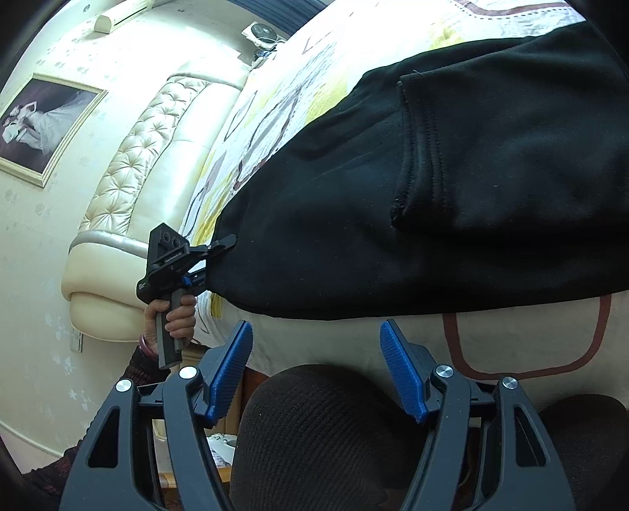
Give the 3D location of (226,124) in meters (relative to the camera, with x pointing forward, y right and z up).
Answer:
(1.015, -0.460, 0.698)

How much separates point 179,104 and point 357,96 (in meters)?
1.292

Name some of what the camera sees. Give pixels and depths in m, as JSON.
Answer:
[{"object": "pants", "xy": [393, 236], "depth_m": 0.125}]

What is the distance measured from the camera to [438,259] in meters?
0.103

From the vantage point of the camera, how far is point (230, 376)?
0.084 metres

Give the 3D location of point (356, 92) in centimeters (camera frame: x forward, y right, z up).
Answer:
(19.8, 4.0, 17.2)

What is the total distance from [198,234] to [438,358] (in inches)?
26.47

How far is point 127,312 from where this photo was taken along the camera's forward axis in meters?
0.643

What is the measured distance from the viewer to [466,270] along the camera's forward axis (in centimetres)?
9.4

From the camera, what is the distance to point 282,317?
0.207m

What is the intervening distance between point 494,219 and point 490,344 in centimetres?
5.7

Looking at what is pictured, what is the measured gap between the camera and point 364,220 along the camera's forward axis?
0.144 meters

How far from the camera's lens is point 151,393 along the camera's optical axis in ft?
0.211

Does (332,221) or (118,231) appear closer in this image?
(332,221)

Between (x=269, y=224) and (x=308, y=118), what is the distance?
194mm

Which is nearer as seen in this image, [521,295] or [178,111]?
[521,295]

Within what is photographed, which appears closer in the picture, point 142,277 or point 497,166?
point 497,166

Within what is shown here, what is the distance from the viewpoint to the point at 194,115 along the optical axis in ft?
3.177
